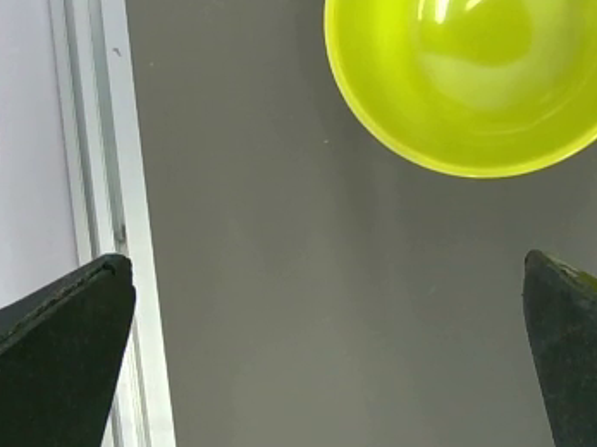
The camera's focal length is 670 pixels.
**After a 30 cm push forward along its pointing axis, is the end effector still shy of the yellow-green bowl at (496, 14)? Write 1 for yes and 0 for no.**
0

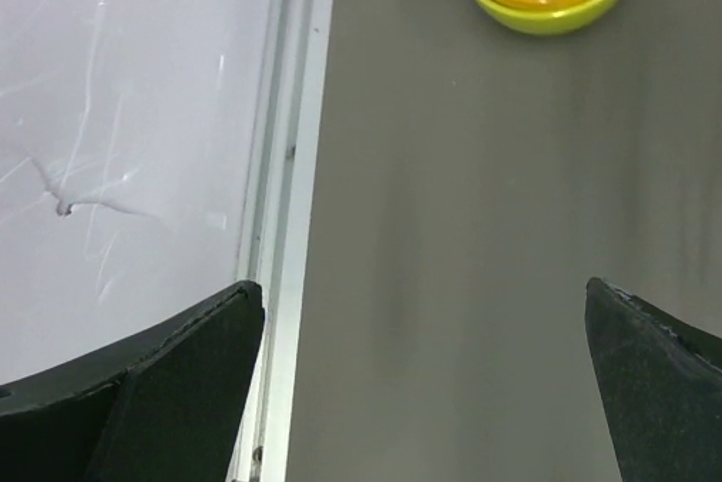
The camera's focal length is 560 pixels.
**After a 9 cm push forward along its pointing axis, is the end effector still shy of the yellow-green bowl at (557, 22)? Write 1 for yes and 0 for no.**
1

